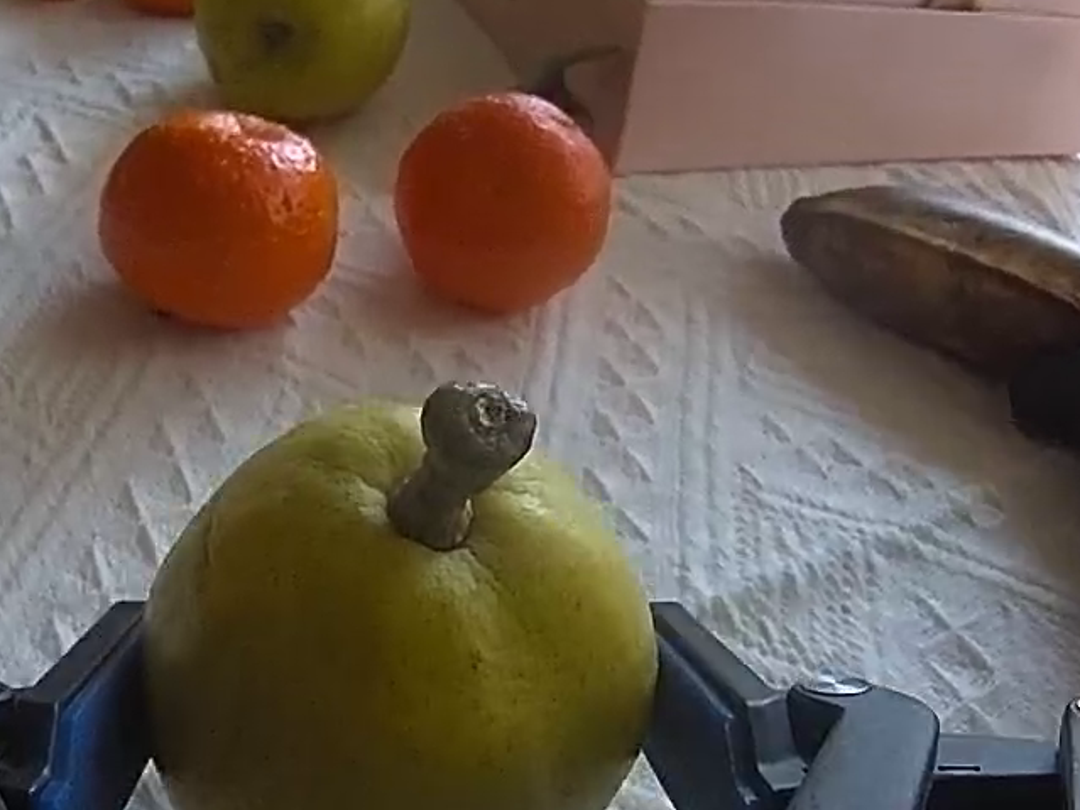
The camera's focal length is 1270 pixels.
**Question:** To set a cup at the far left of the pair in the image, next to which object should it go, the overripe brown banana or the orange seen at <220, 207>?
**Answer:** the orange

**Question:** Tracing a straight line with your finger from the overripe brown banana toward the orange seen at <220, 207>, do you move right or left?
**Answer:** left

